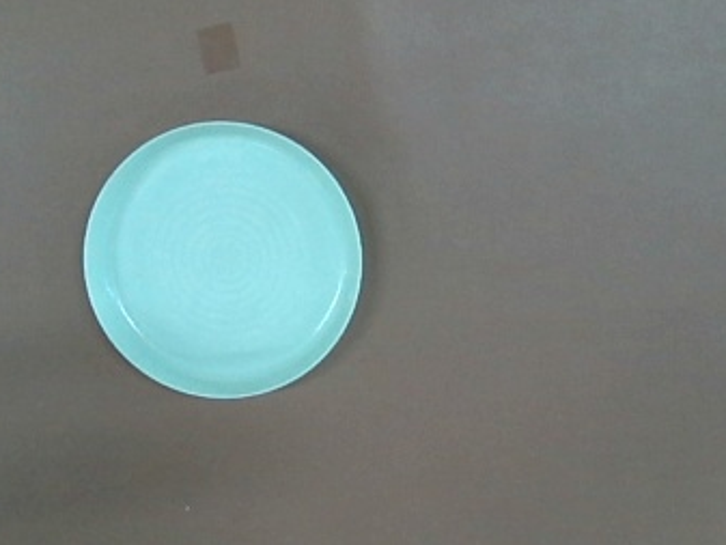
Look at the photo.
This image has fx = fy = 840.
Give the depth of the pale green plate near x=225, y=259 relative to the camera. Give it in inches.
Approx. 22.1 in.

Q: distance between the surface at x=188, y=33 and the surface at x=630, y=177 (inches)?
Approx. 12.1 in.

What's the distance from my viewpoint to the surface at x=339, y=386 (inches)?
Approx. 22.7 in.

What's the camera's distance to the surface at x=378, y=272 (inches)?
Approx. 22.4 in.

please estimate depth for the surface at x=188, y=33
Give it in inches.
Approx. 21.4 in.

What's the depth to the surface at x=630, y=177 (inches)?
Approx. 22.2 in.

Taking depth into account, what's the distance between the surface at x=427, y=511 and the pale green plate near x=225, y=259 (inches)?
Approx. 8.9 in.

